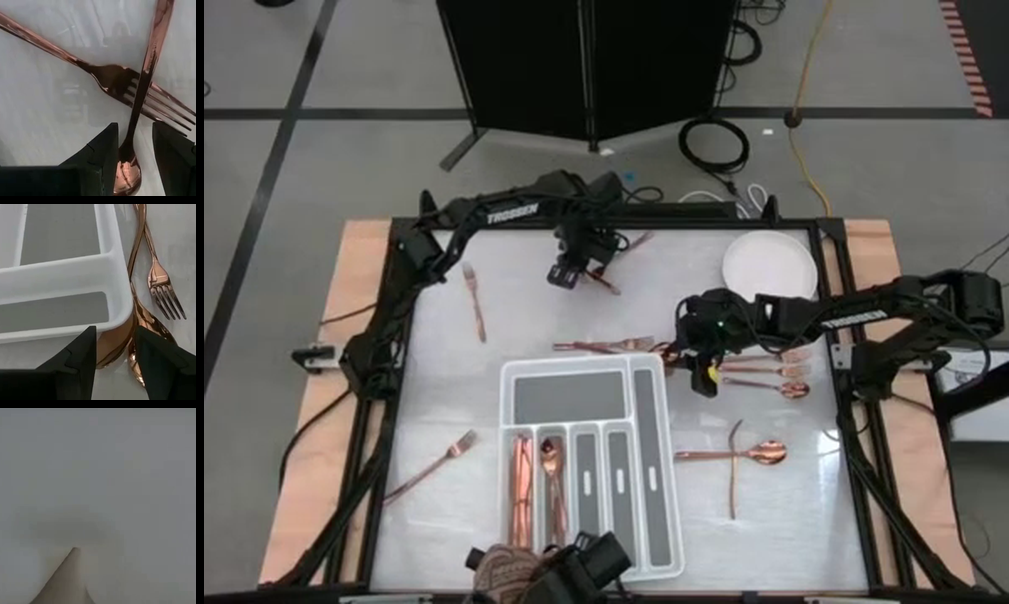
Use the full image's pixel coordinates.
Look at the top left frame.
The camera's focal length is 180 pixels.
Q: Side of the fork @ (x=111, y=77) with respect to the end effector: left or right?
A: left
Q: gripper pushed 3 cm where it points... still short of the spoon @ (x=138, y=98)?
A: no
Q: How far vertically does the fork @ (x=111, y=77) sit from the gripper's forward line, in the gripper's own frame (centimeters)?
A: up: 2.9
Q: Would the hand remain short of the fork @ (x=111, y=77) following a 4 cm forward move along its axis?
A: no
